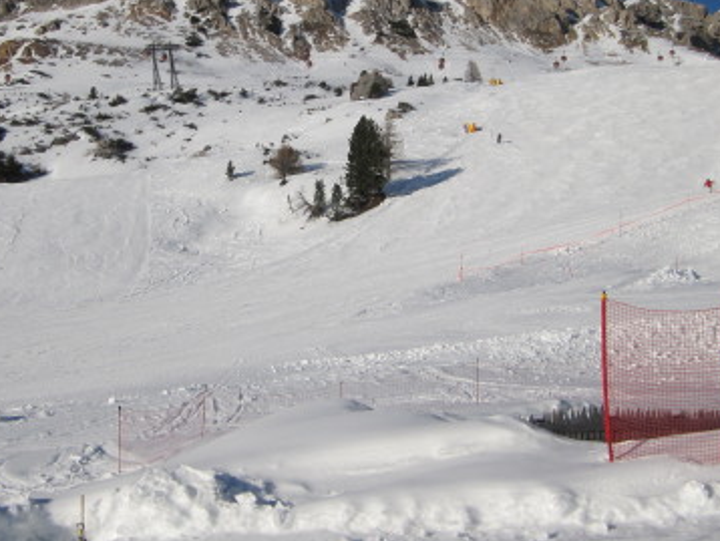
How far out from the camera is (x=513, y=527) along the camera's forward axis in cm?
668

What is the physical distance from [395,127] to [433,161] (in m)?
6.33

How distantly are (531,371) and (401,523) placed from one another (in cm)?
768

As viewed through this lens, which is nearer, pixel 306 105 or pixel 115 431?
pixel 115 431

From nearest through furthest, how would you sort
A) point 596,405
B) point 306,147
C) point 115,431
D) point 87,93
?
point 596,405
point 115,431
point 306,147
point 87,93

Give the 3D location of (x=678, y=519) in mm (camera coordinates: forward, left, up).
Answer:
(6637, -2651, -2053)

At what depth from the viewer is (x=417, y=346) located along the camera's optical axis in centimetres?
1672

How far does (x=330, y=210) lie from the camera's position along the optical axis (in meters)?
35.7

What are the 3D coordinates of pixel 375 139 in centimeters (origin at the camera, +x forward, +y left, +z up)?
(3568, -72, 633)

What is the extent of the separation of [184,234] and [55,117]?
32968 millimetres

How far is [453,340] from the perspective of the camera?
55.4 ft

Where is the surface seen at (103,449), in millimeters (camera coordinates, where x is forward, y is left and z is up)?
(11010, 3714, -2560)

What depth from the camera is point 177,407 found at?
1379 cm

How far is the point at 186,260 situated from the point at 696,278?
22.5 metres

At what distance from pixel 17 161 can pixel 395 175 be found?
2931cm

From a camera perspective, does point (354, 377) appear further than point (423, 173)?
No

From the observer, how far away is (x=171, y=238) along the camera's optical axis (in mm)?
37046

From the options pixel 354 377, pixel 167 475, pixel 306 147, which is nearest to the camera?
pixel 167 475

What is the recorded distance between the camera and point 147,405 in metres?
14.2

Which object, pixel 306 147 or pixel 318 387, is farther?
pixel 306 147

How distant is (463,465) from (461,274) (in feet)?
55.1

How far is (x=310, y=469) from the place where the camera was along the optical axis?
814cm

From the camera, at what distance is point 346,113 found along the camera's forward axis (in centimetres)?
4983
